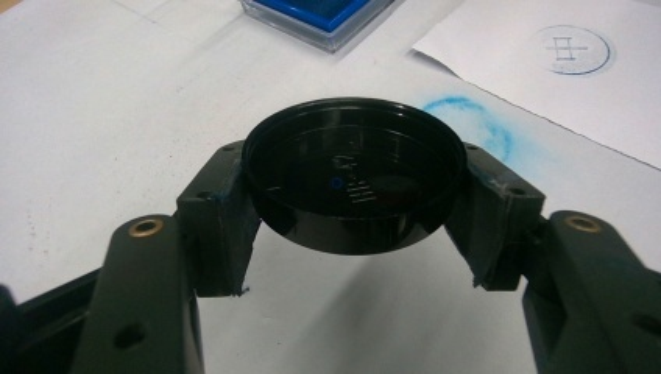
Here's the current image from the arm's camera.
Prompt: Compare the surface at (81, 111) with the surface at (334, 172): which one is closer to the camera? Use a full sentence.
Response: Between the surface at (334, 172) and the surface at (81, 111), the nearer to the camera turns out to be the surface at (334, 172).

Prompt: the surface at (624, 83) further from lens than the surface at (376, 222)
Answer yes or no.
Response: Yes

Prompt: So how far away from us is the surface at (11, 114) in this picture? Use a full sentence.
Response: The distance from the camera to the surface at (11, 114) is 22.3 centimeters.

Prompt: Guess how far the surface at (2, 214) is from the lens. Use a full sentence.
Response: The distance between the lens and the surface at (2, 214) is 18.0 centimeters.

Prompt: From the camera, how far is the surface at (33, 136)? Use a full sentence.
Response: The scene depth at the surface at (33, 136) is 20.9 centimeters.

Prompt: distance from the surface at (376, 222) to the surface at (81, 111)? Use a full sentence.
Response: The straight-line distance between the surface at (376, 222) and the surface at (81, 111) is 23.1 centimeters.

